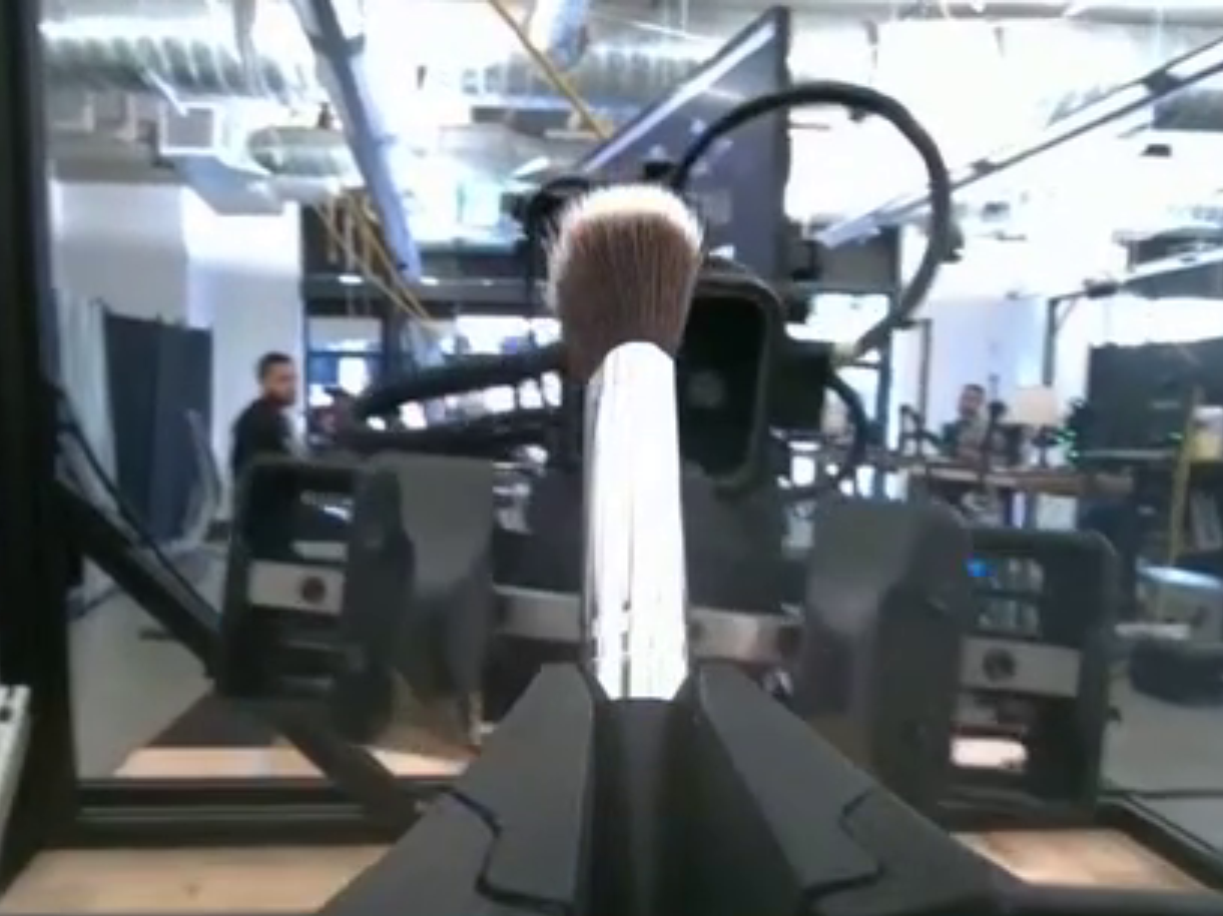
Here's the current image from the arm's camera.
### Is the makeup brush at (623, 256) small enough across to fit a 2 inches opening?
Yes.

